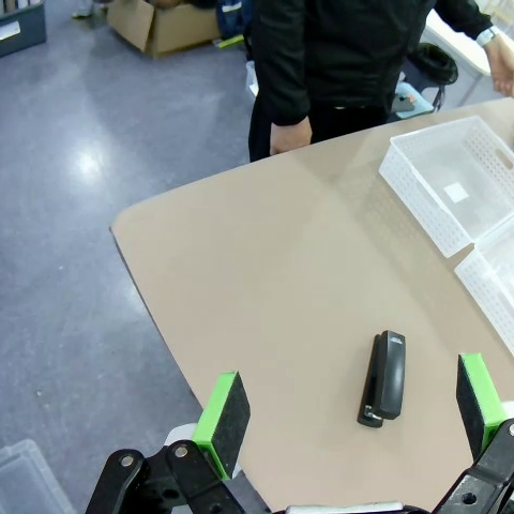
how far away is the stapler from the camera in this shot
Answer in a sentence.
=> Its depth is about 43.5cm.
What size is the stapler along its longest edge? Answer in a sentence.
=> I'd put the stapler at 12.0cm.
